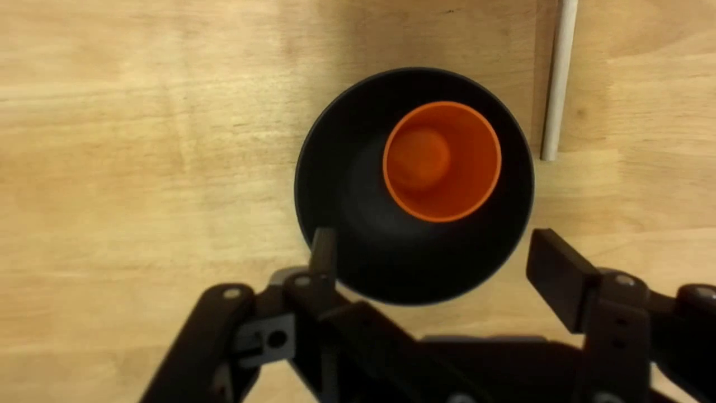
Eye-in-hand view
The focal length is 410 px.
- Compute the depth of the surface at (66, 55) in camera coordinates.
- About 13.2 inches
- At which pixel can you see the cup, and how far away, in inches?
- (442, 163), 13.4 inches
- Is a bowl in the frame?
- Yes
- Can you tell how far the surface at (490, 369) is from the camera?
- About 3.4 inches
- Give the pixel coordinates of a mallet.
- I can't spot any mallet.
